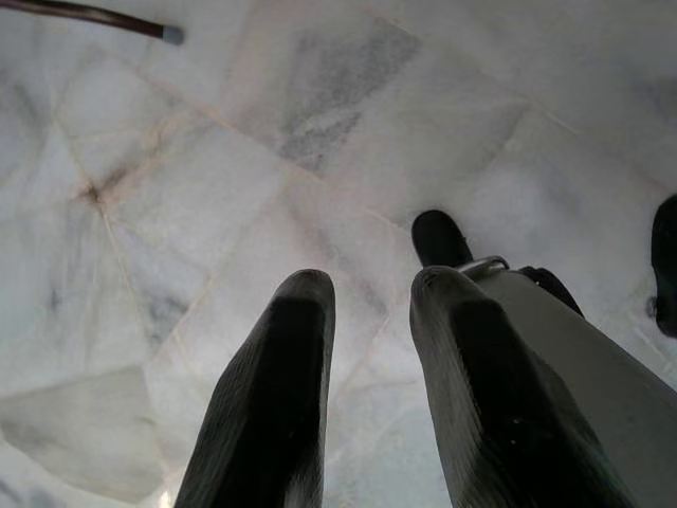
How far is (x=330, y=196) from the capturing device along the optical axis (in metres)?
0.692

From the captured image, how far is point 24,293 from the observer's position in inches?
32.58

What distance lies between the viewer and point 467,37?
63.4 centimetres

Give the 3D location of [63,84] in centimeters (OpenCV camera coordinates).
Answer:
(-51.1, -31.2, 77.6)

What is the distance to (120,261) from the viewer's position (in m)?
0.775

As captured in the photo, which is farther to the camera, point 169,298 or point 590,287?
point 169,298

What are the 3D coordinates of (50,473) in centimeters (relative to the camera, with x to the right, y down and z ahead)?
(-60.6, 45.1, 88.1)

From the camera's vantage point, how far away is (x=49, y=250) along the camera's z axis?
31.68 inches

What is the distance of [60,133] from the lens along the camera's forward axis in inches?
30.75

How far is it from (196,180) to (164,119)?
12.0 centimetres

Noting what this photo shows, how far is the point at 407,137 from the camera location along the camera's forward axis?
0.662 m

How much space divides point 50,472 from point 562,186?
3.632 ft

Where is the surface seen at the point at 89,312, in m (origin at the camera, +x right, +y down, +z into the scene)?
(-0.478, 0.109, 0.801)

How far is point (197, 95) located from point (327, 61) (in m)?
0.227

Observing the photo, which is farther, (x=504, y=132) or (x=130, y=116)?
(x=130, y=116)

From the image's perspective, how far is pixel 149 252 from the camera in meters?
0.760

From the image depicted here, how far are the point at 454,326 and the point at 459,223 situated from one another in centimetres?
61.5

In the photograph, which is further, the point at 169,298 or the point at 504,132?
the point at 169,298

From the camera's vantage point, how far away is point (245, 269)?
73.0 cm

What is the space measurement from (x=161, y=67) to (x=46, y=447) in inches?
31.00

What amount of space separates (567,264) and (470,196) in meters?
0.176
